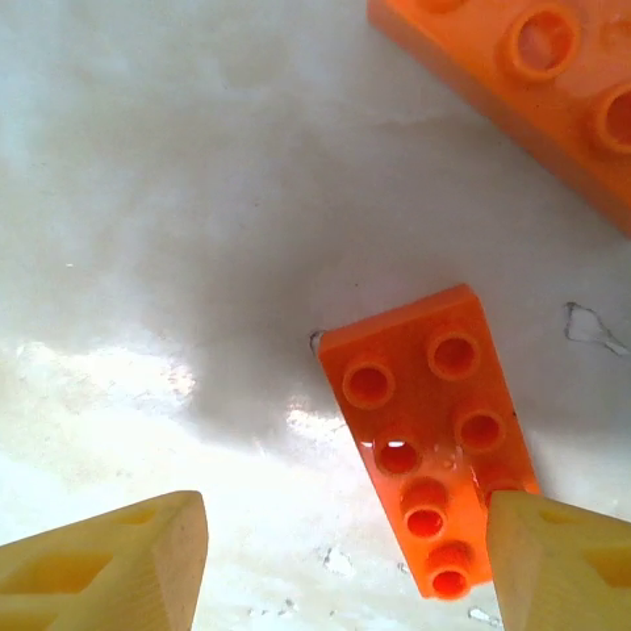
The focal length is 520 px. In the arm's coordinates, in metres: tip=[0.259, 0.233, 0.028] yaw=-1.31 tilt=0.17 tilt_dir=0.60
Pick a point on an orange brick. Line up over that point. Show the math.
Orange brick: at (413, 371)
Going straight down, the gripper lands at: (352, 454)
Error right in the image ≈ 0.012 m
Error up in the image ≈ 0.025 m
Image right, in the arm's axes = (cos(yaw), sin(yaw)) = (cos(-1.31), sin(-1.31)) = (0.258, -0.966)
Image up, in the arm's axes = (-sin(yaw), cos(yaw)) = (0.966, 0.258)
Move = error right × image right + error up × image up = 0.012 × (0.258, -0.966) + 0.025 × (0.966, 0.258) = (0.027, -0.005) m
Goal = tip + move = (0.259, 0.233) + (0.027, -0.005) = (0.286, 0.228) m
Distance to move = √(0.027² + (-0.005)²) = 0.027 m
Lined up to begin with (within 0.02 m)? 0.027 ≥ 0.02, so no
